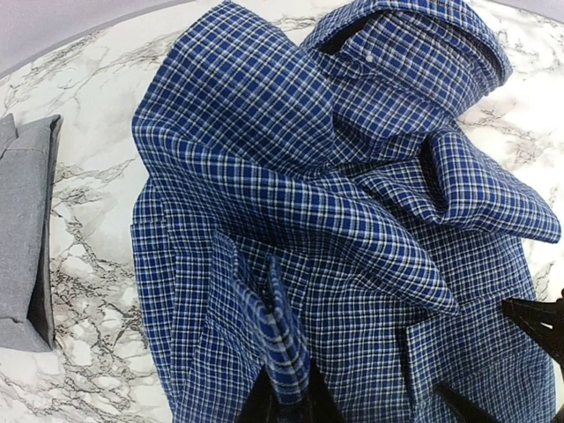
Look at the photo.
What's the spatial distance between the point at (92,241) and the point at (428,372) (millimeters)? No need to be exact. About 258 millimetres.
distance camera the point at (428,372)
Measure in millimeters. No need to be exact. About 158 millimetres.
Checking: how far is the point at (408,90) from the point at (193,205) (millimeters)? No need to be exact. About 131 millimetres.
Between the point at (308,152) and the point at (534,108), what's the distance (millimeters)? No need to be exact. About 282 millimetres.
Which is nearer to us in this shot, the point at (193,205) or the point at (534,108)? The point at (193,205).
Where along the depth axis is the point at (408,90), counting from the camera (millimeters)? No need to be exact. About 137 millimetres.
